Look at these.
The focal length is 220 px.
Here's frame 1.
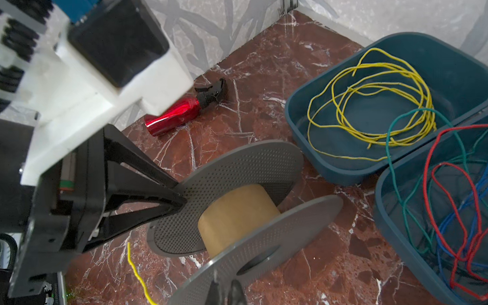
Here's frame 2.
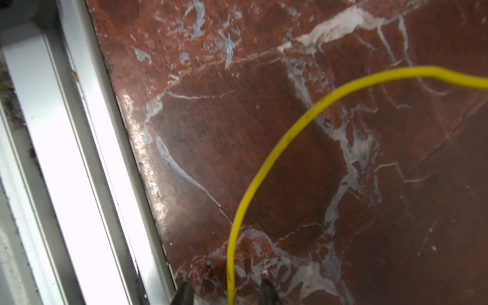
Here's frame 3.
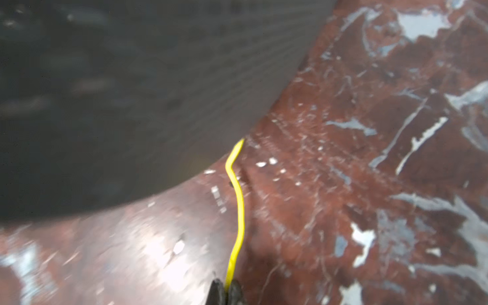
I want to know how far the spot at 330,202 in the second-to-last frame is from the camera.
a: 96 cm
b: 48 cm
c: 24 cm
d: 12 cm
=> d
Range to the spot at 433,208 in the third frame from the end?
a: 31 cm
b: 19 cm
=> a
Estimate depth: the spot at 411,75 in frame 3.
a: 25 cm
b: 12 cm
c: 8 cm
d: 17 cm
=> b
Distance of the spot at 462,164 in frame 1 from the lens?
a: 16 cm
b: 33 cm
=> b
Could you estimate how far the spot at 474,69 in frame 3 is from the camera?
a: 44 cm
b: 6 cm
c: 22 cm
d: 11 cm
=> d
